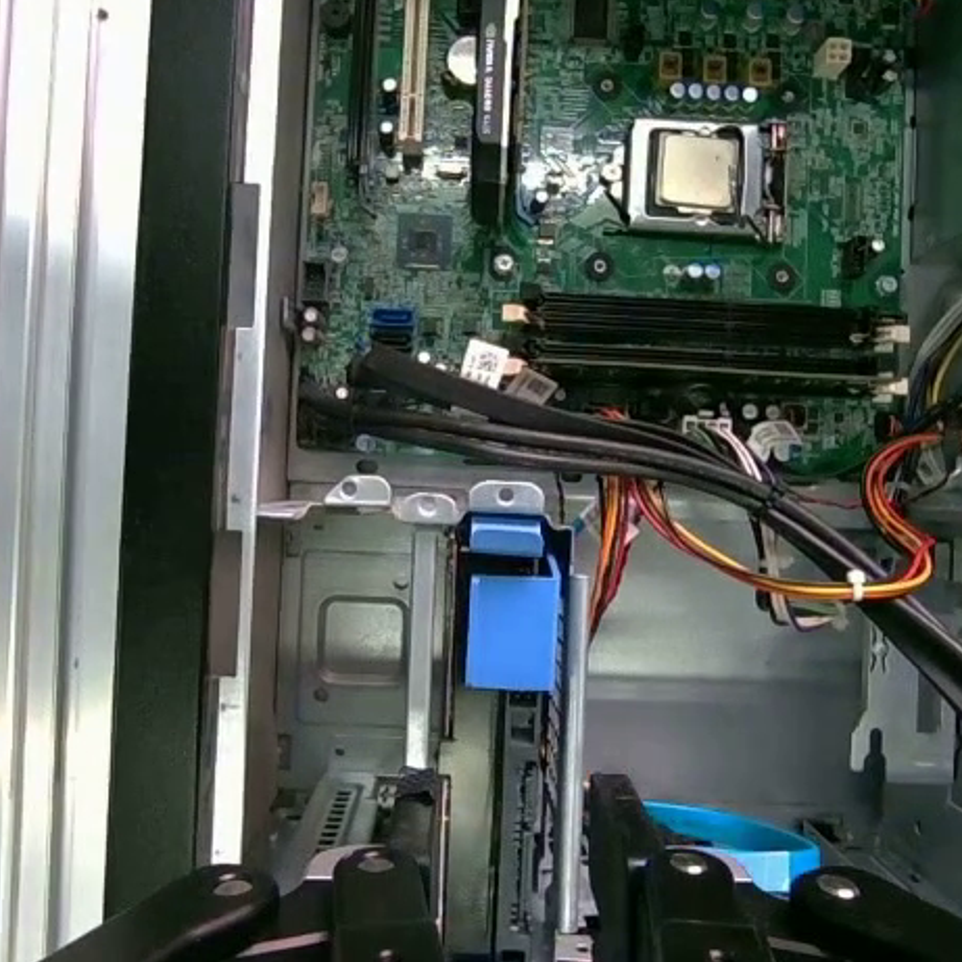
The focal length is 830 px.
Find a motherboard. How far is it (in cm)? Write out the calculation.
Position in the image: (606, 184)
Edges: (305, 207), (904, 220)
Span in pixels = √((904 − 305)² + (220 − 207)²) = 599 px
True span ≈ 24.5 cm
Distance from the camera = focal length × true span / span in pixels = 830 × 24.5 / 599 = 33.9 cm
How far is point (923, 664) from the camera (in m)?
0.247
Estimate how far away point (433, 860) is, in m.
0.113
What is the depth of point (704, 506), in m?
0.348
